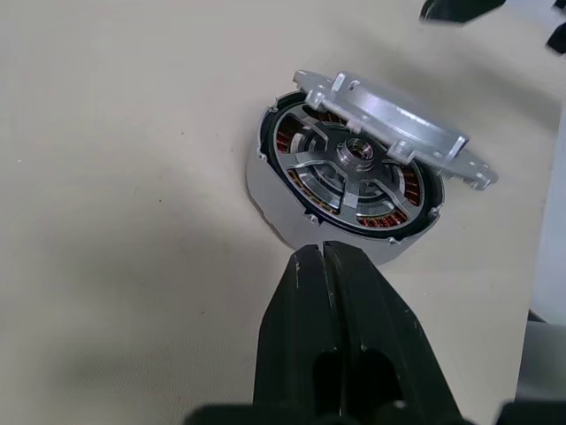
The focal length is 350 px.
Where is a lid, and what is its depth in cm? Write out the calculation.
Position in the image: (372, 108)
Edges: (311, 71), (490, 183)
Apparent span = sqrt((490 - 311)^2 + (183 - 71)^2) = 211 px
True span ≈ 8.8 cm
Depth = focal length * true span / apparent span = 350 * 8.8 / 211 = 14.6 cm
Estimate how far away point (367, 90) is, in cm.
13.9
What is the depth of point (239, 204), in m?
0.157
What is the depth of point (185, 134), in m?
0.167
